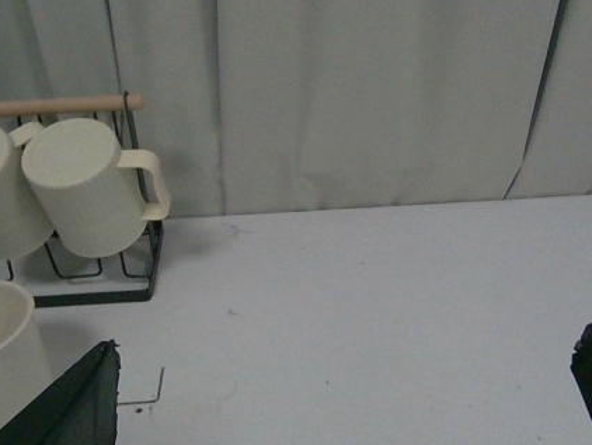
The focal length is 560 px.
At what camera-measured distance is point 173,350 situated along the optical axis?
46.4cm

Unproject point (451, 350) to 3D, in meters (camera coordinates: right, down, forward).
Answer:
(0.128, 0.105, 0.465)

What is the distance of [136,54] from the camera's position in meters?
0.51

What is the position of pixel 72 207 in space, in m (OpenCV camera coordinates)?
(-0.174, -0.012, 0.427)

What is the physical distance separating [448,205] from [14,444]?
25.06 inches

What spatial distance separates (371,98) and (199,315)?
0.896 feet

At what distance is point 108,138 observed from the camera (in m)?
0.43

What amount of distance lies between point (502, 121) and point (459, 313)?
0.739 feet

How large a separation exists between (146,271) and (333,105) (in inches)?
9.87

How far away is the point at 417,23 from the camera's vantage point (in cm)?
52.6

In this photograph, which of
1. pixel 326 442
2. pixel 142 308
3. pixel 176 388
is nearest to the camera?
pixel 326 442

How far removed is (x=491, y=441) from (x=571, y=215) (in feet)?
1.16

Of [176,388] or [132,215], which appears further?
[132,215]

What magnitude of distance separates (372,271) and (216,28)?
27.6cm

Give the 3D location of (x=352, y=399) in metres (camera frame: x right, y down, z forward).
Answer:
(0.042, 0.133, 0.421)

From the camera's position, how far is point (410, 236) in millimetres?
612

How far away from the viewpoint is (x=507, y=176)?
0.65 meters

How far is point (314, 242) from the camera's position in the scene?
602 mm

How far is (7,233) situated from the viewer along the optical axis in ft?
1.47

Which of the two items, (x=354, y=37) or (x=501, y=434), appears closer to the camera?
(x=501, y=434)

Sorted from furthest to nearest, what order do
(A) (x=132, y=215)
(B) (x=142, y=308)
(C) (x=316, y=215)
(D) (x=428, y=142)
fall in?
(C) (x=316, y=215) > (D) (x=428, y=142) > (B) (x=142, y=308) > (A) (x=132, y=215)

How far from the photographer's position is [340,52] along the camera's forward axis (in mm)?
535

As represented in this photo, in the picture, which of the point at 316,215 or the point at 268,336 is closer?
the point at 268,336
